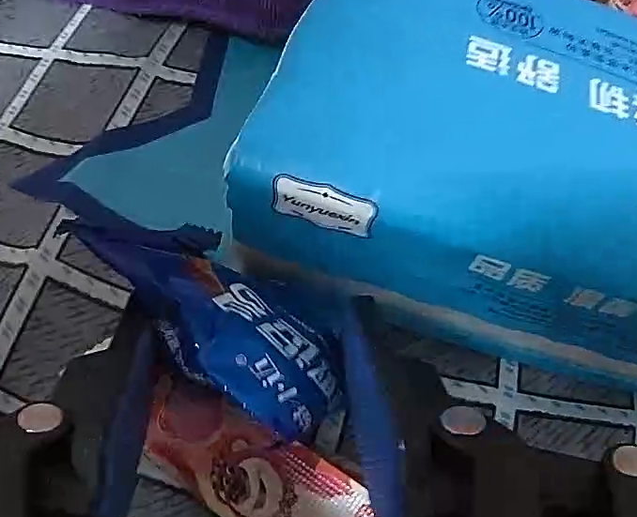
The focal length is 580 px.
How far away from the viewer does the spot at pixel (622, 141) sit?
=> Its depth is about 0.107 m.
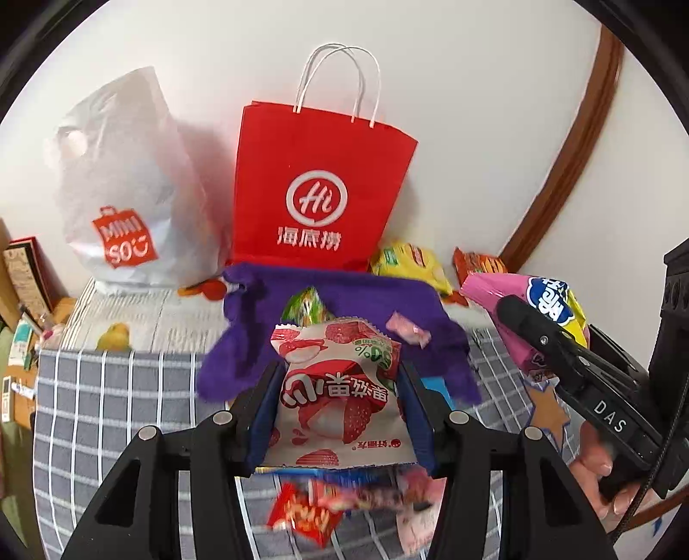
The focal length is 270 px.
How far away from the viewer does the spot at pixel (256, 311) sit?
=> Its depth is about 0.373 m.
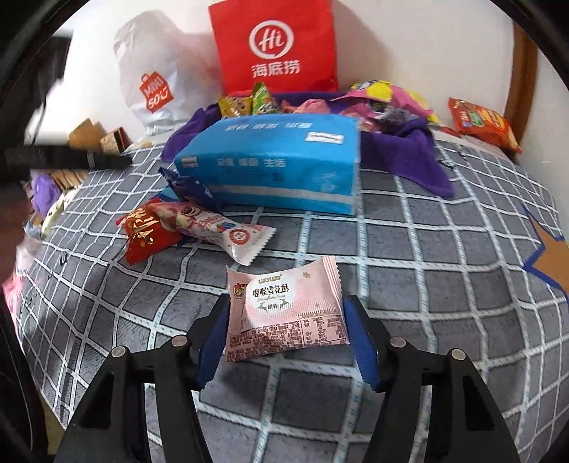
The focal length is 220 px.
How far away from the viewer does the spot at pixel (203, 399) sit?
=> Its depth is about 0.092 m.
